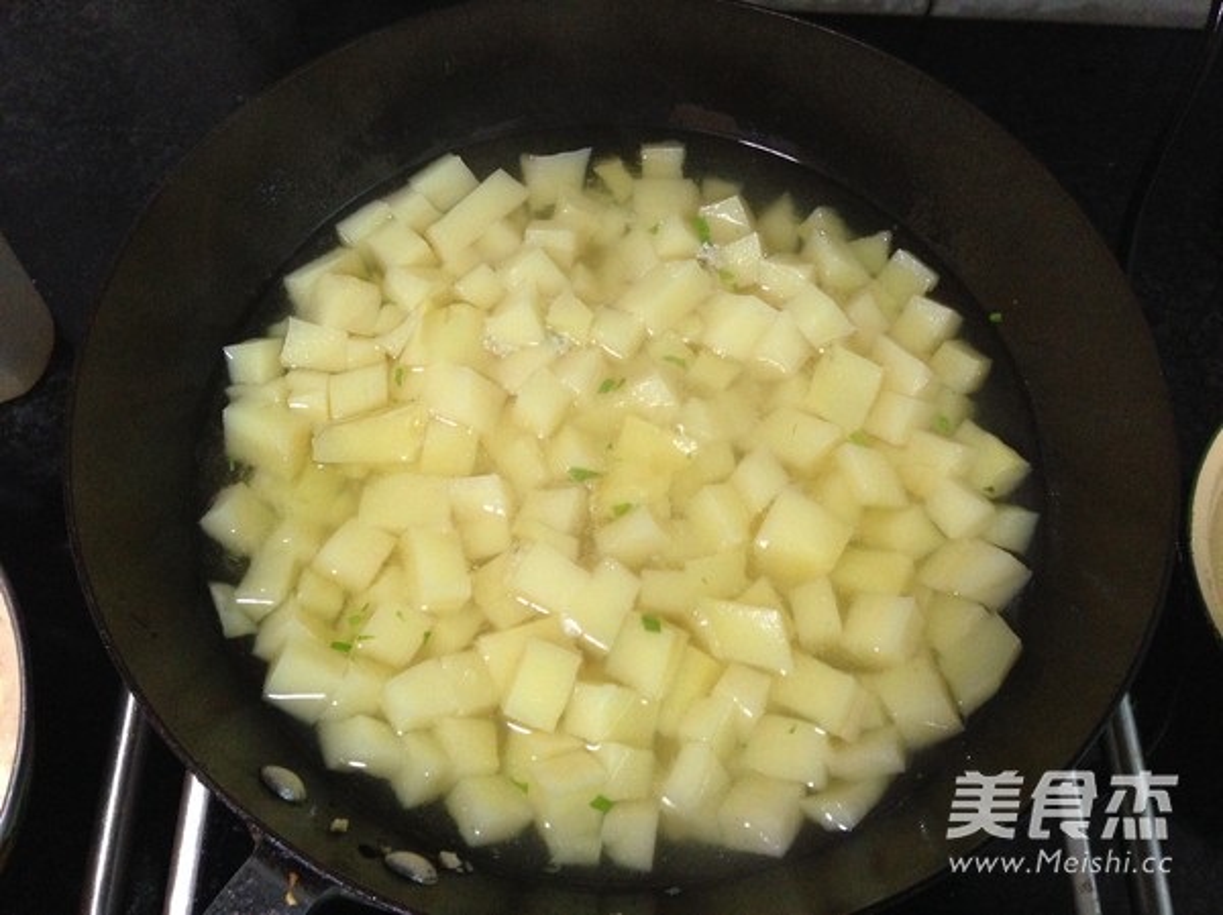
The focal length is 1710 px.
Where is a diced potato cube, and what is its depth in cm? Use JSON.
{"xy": [369, 439], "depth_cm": 44.4}
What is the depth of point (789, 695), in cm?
41.8
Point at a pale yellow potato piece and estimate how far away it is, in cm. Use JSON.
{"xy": [266, 437], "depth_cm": 44.9}
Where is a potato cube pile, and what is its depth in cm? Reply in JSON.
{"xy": [618, 510], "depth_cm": 43.7}
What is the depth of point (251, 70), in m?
0.540
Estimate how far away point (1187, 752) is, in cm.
43.4
